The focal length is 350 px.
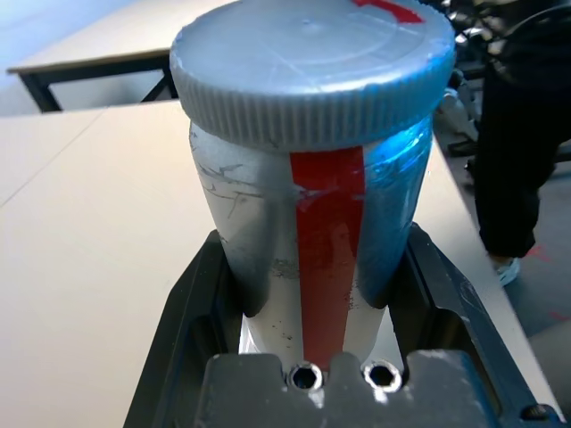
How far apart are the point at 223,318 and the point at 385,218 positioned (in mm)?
50

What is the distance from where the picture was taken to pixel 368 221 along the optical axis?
0.081 metres

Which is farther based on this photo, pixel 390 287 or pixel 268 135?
pixel 390 287

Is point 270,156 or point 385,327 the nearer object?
point 270,156

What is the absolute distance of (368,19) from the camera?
0.075 metres

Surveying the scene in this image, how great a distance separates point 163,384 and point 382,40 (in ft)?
0.273

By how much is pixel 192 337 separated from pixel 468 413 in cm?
6.1

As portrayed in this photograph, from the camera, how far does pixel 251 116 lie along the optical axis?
0.064 m

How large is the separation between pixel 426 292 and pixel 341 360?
36 mm

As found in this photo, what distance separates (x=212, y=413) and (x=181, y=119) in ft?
2.033

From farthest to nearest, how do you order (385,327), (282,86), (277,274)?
(385,327)
(277,274)
(282,86)

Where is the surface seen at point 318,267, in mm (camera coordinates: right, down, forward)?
(8, 13, 88)

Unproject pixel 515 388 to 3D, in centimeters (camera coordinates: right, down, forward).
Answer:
(4.6, 3.5, 7.1)

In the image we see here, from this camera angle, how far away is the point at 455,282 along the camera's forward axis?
0.312 ft

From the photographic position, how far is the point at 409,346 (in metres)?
0.101

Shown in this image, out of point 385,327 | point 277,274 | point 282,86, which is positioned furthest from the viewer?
point 385,327

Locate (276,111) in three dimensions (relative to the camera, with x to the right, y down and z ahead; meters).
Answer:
(-0.002, -0.018, 0.062)

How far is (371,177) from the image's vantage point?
0.073 metres

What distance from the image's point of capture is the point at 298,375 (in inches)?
2.82

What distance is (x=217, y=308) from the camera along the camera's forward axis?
91mm

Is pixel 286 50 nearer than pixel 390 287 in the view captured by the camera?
Yes

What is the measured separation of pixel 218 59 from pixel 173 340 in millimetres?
63

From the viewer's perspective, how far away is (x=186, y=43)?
74 millimetres
